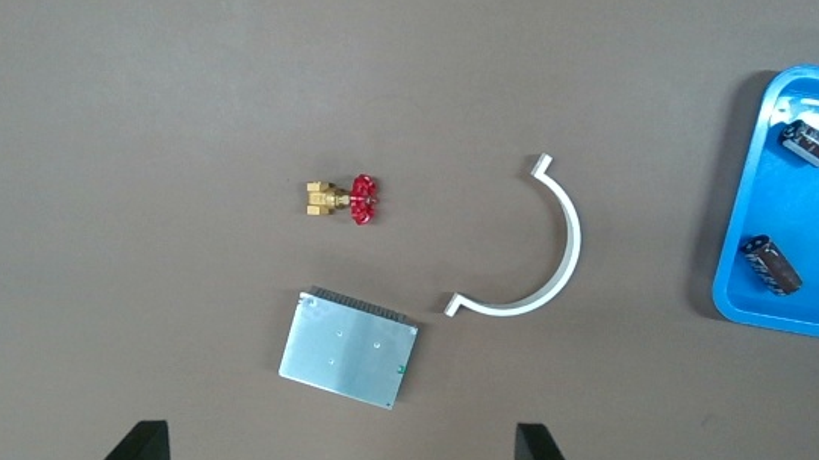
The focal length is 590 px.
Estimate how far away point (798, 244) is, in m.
0.61
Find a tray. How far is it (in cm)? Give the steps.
Pixel: (803, 205)
Endpoints: (785, 71), (785, 330)
Apparent size = 330 - 71 = 259 px
True size ≈ 26.1 cm
Distance = focal length × true size / apparent size = 590 × 26.1 / 259 = 59.5 cm
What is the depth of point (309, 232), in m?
0.65
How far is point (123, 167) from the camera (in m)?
0.65
